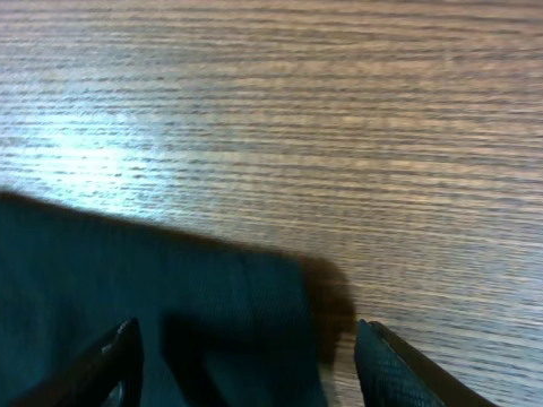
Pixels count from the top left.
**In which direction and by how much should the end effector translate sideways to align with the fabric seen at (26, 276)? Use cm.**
left: 7.7

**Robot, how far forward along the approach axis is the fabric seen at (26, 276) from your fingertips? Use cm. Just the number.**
2.8

